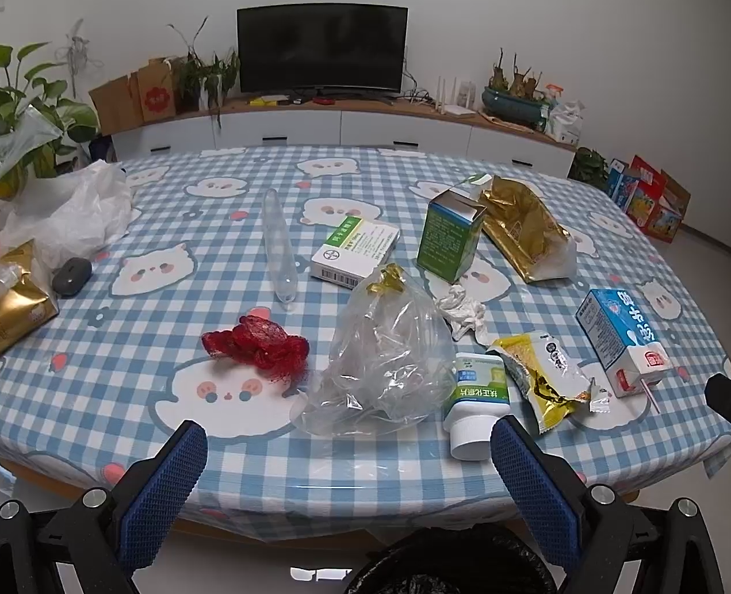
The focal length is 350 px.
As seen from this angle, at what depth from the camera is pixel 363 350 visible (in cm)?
19.4

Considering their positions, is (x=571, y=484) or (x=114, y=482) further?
(x=114, y=482)

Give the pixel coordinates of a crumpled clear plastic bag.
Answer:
[385,353]

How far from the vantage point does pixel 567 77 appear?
1.361 metres

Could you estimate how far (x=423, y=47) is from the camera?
1.320m

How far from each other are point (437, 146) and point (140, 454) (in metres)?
1.565

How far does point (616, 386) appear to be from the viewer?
269 mm

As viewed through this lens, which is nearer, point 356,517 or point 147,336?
point 356,517

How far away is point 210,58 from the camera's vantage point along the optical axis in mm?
1291

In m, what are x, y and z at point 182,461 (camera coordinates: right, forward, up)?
(-0.052, 0.083, -0.046)

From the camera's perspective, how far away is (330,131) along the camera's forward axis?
1.405m

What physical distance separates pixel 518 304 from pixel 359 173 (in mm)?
326

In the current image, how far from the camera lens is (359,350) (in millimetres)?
194

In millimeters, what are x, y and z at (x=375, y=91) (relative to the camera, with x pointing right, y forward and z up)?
(56, 1439, 954)

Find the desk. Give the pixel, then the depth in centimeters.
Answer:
[247,462], 20.7 centimeters

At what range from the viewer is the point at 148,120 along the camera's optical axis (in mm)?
1252

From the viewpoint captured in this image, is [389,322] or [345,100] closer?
[389,322]

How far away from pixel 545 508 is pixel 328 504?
0.163 m

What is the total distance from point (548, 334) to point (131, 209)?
0.564 metres
